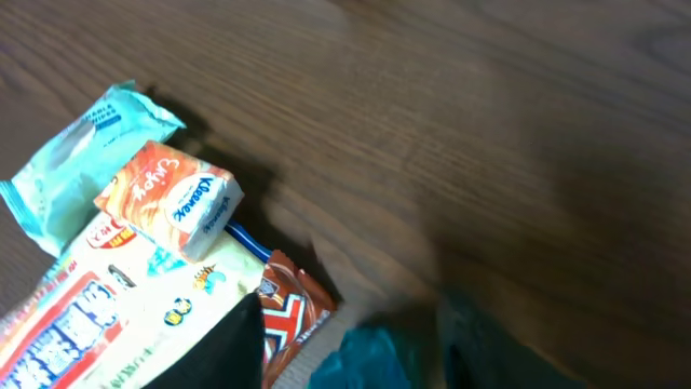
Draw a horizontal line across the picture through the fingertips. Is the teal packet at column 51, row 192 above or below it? above
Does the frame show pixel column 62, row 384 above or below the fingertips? below
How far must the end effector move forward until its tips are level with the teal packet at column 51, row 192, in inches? 5.2
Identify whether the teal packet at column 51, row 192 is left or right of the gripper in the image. left
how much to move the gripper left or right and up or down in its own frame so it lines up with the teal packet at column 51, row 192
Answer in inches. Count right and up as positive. (-7.5, -0.9)
